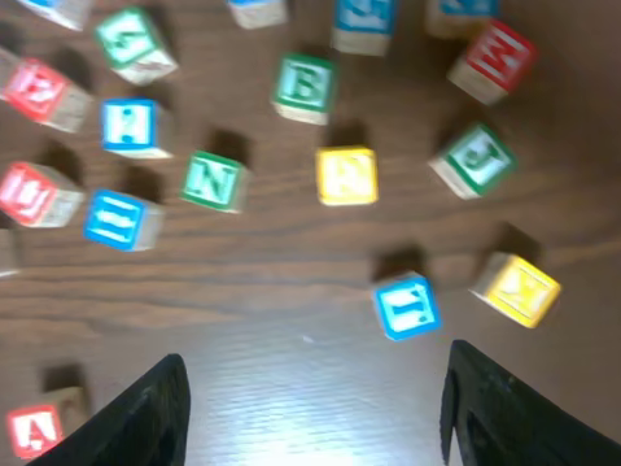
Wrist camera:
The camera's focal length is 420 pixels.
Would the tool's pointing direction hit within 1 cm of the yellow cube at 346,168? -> no
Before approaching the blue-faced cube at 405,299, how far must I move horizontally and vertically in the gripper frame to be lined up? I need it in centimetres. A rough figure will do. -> 5 cm right and 6 cm down
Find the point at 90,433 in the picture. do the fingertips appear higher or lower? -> higher
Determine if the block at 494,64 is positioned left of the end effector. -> no
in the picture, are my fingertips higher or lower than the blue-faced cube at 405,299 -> lower
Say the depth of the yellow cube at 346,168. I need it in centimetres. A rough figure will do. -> 24 cm
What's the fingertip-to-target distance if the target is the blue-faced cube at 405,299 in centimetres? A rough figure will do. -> 15 cm
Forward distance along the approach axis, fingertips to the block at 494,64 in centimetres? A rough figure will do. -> 18 cm
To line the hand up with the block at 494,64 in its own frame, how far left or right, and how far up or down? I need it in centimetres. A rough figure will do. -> 10 cm right and 6 cm up
